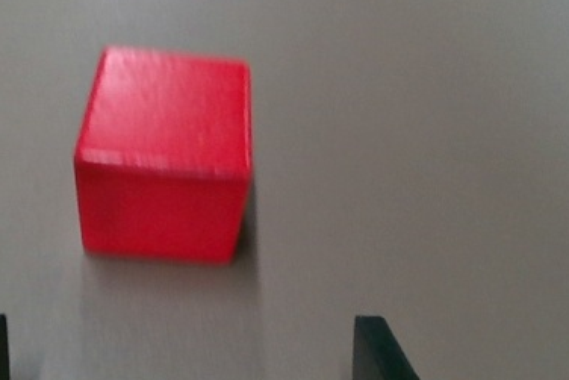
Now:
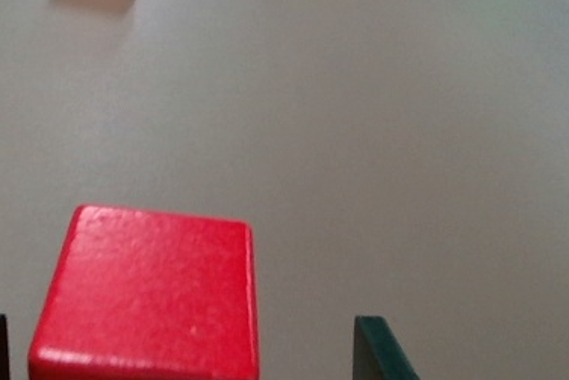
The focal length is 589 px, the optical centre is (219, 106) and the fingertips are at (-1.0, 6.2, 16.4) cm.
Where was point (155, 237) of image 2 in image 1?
[169, 74]
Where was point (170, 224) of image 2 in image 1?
[181, 65]
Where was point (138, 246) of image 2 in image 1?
[156, 80]
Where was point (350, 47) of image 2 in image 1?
out of view
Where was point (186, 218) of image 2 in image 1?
[195, 60]
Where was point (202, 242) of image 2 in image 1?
[208, 79]
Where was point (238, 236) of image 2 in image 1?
[238, 75]
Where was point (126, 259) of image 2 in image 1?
[146, 90]
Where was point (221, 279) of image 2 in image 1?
[224, 105]
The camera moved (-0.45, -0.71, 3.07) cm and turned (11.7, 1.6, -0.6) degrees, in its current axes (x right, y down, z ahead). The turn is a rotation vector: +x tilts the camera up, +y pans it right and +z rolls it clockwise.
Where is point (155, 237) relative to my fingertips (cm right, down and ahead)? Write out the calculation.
In image 1: (169, 74)
Lens distortion: small
Without the rotation = (169, 74) rotated by (-11.7, -1.6, 0.6) degrees = (151, 194)
Parallax in y = 194 - 237 = -43 px
Pixels from centre = 194 - 106 = 88 px
Depth = (focal length * move down - pixels from centre * move ahead) / parallax = (589 * (-0.71) - 88 * 3.07) / (-43) = (-418.19 - 270.16) / (-43) = -688.35 / (-43) = 16.0 cm
Right of the camera = (x - centre x) * depth / focal length = (155 - 219) * 16.0 / 589 = -1.7 cm
Down from the camera = (y - centre y) * depth / focal length = (237 - 106) * 16.0 / 589 = 3.6 cm
From the fingertips = (right, down, depth) - fingertips = (-1.7, 3.6, 16.0) - (-1.0, 6.2, 16.4) = (-0.7, -2.6, -0.4) cm
Would the fingertips close on that exact spot? no
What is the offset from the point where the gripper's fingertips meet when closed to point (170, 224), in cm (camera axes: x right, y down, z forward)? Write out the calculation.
In image 1: (181, 65)
Lens distortion: small
Without the rotation = (181, 65) rotated by (-11.7, -1.6, 0.6) degrees = (164, 185)
Parallax in y = 185 - 224 = -39 px
Pixels from centre = 185 - 106 = 79 px
Depth = (focal length * move down - pixels from centre * move ahead) / parallax = (589 * (-0.71) - 79 * 3.07) / (-39) = (-418.19 - 242.53) / (-39) = -660.72 / (-39) = 16.9 cm
Right of the camera = (x - centre x) * depth / focal length = (170 - 219) * 16.9 / 589 = -1.4 cm
Down from the camera = (y - centre y) * depth / focal length = (224 - 106) * 16.9 / 589 = 3.4 cm
From the fingertips = (right, down, depth) - fingertips = (-1.4, 3.4, 16.9) - (-1.0, 6.2, 16.4) = (-0.4, -2.8, 0.5) cm
Would the fingertips close on that exact spot? no
